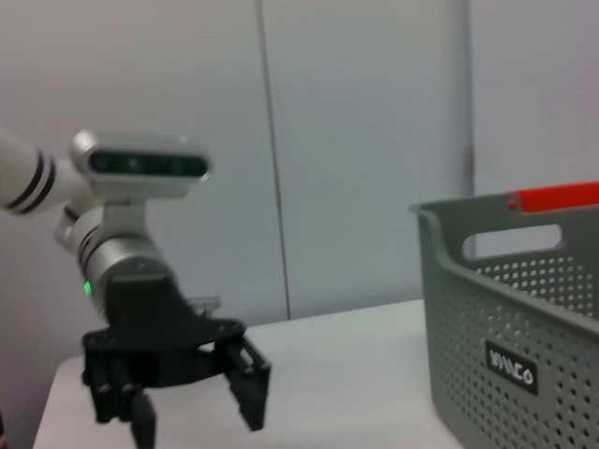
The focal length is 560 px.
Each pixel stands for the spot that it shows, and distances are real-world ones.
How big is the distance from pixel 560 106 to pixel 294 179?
356 millimetres

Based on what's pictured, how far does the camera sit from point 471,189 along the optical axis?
2.874 ft

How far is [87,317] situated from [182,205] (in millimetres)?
200

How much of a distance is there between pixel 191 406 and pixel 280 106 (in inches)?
16.58

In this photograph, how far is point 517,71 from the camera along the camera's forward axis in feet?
2.45

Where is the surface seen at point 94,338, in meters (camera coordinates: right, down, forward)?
(-0.134, 0.072, 0.365)

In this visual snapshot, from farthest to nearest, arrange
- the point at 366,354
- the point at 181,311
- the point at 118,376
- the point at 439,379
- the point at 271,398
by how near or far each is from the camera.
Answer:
the point at 366,354 → the point at 271,398 → the point at 439,379 → the point at 181,311 → the point at 118,376

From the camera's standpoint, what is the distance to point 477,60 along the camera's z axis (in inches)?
32.14

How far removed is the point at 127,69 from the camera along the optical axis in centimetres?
74.0

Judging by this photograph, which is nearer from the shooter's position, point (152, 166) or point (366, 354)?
point (152, 166)

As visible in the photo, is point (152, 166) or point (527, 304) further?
point (152, 166)

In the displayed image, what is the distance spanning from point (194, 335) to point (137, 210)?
13.7 cm

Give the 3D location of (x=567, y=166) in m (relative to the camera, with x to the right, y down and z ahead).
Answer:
(0.315, -0.071, 0.686)

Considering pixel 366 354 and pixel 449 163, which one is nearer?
pixel 366 354

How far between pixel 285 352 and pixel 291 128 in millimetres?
314

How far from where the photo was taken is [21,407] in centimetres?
78.2

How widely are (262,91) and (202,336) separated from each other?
19.13 inches

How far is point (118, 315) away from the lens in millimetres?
385

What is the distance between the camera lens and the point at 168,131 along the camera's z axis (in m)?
0.77

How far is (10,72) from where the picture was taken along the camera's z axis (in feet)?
2.33

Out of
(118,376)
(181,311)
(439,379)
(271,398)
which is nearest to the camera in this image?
(118,376)

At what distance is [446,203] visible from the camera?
0.54m

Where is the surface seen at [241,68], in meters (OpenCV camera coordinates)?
(-0.087, -0.214, 0.774)
